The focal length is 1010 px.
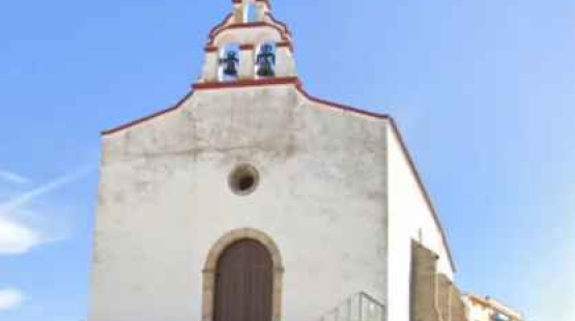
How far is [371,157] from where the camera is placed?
24835 mm

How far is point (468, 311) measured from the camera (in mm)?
28203

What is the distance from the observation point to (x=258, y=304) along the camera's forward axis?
2459 centimetres

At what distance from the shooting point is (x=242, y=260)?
82.2 ft

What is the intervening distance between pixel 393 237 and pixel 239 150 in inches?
173

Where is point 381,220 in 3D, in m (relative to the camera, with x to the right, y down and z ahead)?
(2.25, 1.42, 24.25)

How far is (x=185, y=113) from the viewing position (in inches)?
1038

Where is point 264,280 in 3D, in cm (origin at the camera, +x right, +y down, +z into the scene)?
(-56, 293, 2475)

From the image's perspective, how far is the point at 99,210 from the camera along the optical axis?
85.7 ft

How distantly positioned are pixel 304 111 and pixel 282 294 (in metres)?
4.69

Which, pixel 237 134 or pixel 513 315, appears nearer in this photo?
pixel 237 134

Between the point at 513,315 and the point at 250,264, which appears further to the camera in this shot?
the point at 513,315

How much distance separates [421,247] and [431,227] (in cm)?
516

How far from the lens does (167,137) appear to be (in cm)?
2628

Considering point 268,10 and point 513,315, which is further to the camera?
point 513,315

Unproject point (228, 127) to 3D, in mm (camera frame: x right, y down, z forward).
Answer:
(-1512, -836, 25844)

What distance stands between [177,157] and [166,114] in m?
1.28

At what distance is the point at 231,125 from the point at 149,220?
10.4 ft

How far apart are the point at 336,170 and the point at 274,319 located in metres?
3.94

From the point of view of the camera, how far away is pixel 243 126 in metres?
25.8

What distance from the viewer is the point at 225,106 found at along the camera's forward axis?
26037mm
